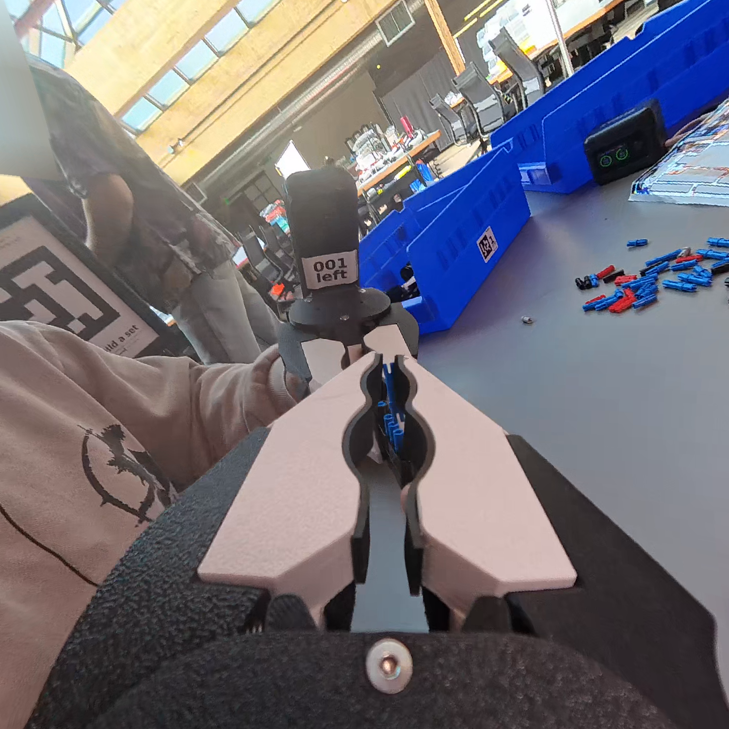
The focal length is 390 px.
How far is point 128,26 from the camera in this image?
4392mm

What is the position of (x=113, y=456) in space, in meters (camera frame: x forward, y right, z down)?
(0.347, -0.213, 0.081)

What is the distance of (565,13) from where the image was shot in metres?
3.185

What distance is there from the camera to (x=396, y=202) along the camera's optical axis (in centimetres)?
280.1

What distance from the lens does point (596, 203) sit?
458mm

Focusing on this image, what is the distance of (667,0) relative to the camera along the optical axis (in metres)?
2.384

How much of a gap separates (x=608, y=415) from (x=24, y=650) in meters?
0.352

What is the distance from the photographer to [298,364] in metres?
0.235

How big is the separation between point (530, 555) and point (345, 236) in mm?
242

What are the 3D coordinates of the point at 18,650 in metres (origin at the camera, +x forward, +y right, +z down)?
(0.214, -0.185, 0.156)

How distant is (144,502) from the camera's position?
1.077 feet

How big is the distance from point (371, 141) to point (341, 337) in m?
5.283

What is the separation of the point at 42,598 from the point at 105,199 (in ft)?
3.092

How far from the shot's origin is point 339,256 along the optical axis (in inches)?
11.09

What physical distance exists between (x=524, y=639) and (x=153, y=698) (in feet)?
0.153

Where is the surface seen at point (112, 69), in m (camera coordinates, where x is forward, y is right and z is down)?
(4.525, -2.577, -3.026)

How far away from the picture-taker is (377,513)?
0.900ft
